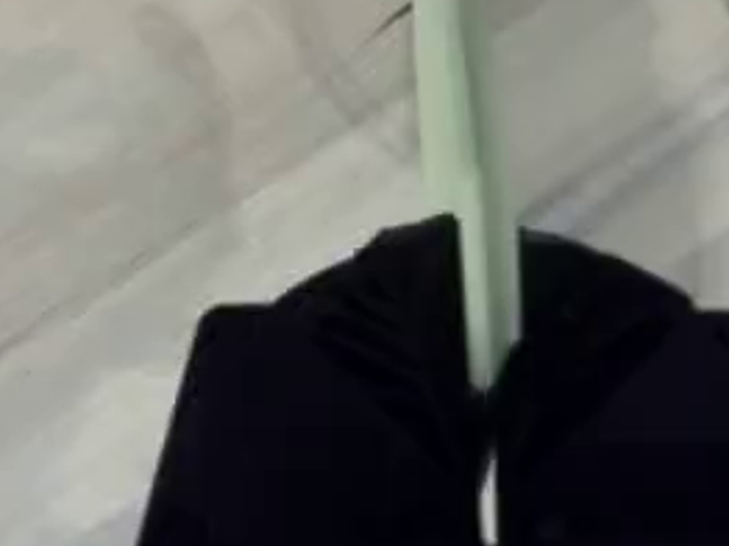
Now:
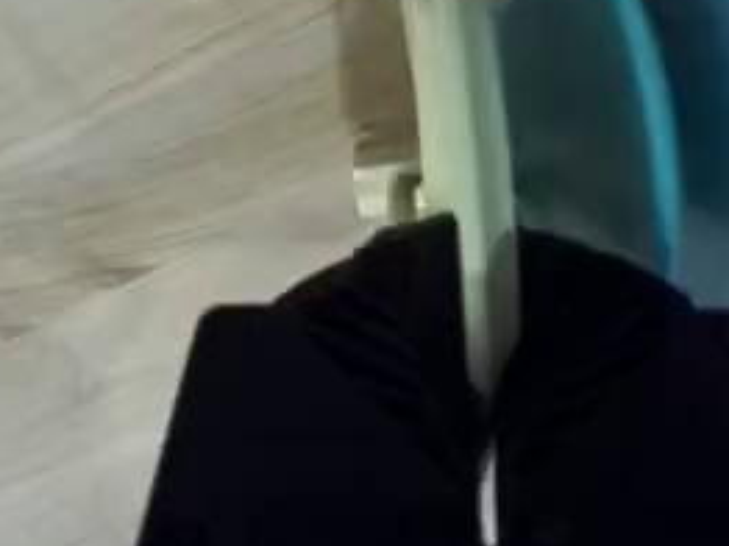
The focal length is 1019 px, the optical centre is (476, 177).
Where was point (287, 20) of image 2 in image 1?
out of view
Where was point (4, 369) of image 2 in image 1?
out of view
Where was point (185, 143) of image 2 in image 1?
out of view
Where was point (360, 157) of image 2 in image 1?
out of view
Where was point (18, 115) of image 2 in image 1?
out of view
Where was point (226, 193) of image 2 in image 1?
out of view
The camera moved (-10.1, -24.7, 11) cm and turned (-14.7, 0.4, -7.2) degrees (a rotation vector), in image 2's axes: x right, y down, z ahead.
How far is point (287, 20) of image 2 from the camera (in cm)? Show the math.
In image 1: out of view, so can't triangulate
Estimated depth ≈ 27.5 cm
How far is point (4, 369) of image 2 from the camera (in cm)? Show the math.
In image 1: out of view, so can't triangulate
Estimated depth ≈ 31.2 cm
